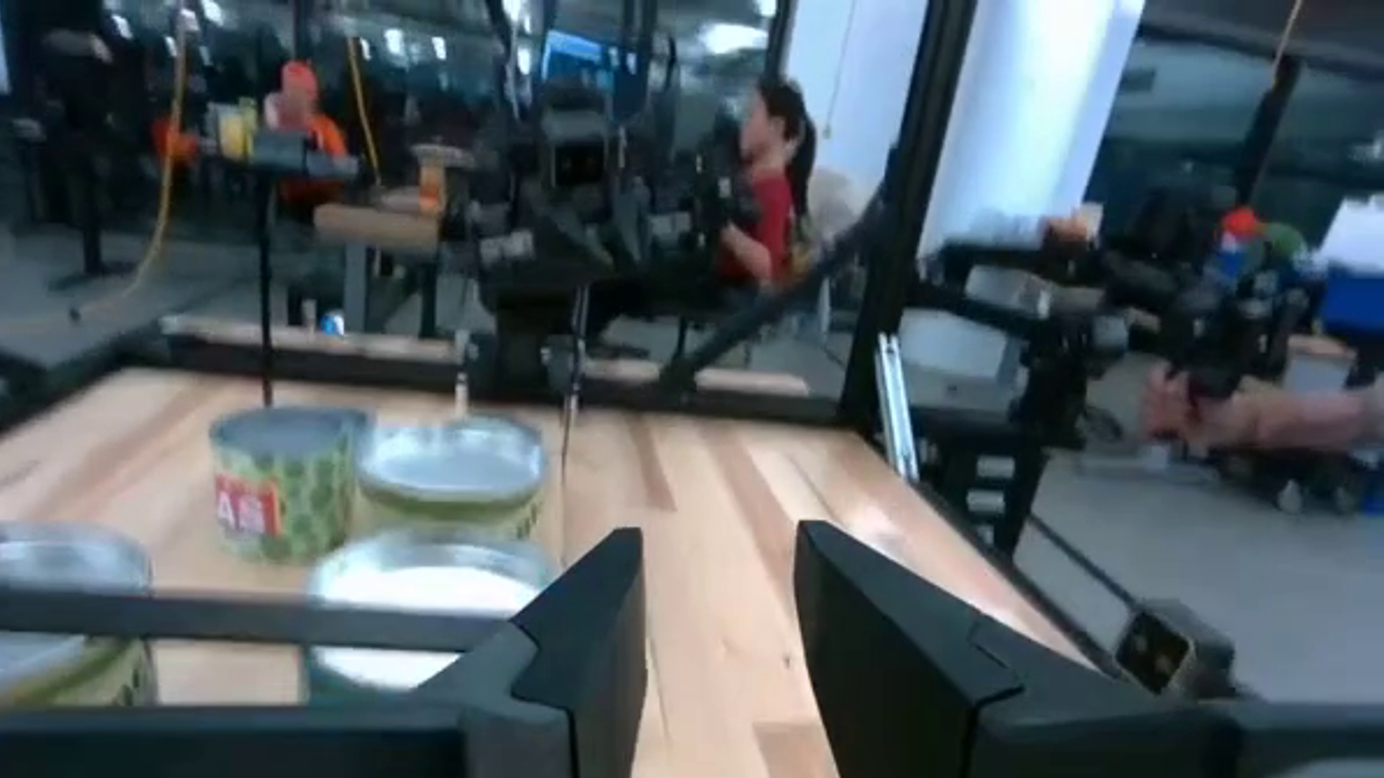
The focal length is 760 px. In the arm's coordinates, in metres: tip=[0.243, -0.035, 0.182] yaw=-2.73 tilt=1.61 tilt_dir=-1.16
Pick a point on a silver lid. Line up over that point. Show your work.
Silver lid: pixel (472, 460)
Where the gripper would land: below the image
Gap right in the image ≈ -0.066 m
Gap up in the image ≈ 0.154 m
Image right, in the arm's axes = (cos(yaw), sin(yaw)) = (cos(-2.73), sin(-2.73)) = (-0.916, -0.400)
Image up, in the arm's axes = (-sin(yaw), cos(yaw)) = (0.400, -0.916)
Move = gap right · image right + gap up · image up = -0.066 · (-0.916, -0.400) + 0.154 · (0.400, -0.916) = (0.122, -0.115) m
Target = tip + move = (0.243, -0.035) + (0.122, -0.115) = (0.365, -0.150) m
Length of the move = √(0.122² + (-0.115)²) = 0.168 m
Already lined up (within 0.02 m)? 0.168 ≥ 0.02, so no
